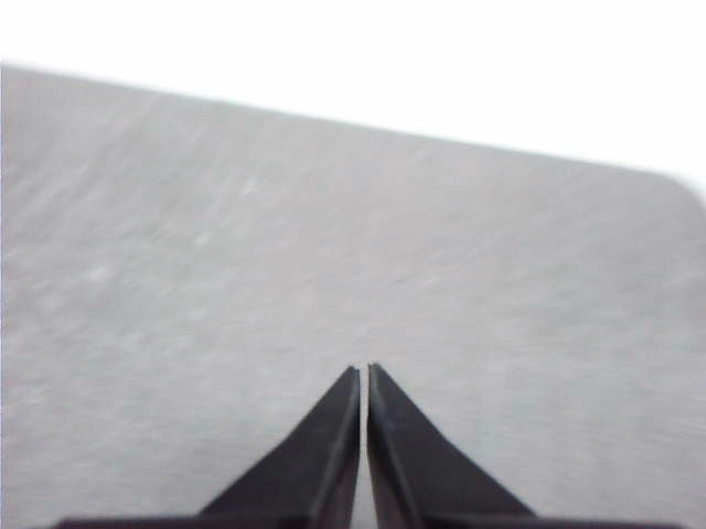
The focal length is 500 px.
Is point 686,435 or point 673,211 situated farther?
point 673,211

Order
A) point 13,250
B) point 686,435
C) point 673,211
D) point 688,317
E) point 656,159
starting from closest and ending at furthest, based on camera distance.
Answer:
point 686,435, point 13,250, point 688,317, point 673,211, point 656,159

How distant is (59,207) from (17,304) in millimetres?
121

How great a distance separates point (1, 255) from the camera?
0.412 m

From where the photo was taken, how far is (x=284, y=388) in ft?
1.154

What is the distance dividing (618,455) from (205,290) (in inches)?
13.01

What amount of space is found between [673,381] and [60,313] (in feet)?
1.571

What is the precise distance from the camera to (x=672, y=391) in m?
0.393

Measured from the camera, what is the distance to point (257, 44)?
60.4 cm

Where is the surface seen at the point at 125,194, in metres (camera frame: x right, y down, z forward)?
(-0.231, -0.067, 0.489)

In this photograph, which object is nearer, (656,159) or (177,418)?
(177,418)

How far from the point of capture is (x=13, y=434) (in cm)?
30.4

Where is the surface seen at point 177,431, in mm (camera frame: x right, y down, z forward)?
(-118, 107, 319)

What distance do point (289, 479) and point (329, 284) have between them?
1.173ft

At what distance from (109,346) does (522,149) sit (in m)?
0.525

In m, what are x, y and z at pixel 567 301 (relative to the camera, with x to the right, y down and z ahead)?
(0.186, 0.035, 0.454)

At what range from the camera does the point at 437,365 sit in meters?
0.383

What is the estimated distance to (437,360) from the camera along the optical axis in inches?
15.18

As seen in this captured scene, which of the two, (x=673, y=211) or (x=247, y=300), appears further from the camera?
(x=673, y=211)

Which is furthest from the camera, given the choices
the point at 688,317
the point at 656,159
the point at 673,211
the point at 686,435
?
the point at 656,159

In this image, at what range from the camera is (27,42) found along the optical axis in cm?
64.2

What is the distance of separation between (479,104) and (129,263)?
0.437m

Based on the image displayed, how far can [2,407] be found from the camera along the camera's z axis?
316mm
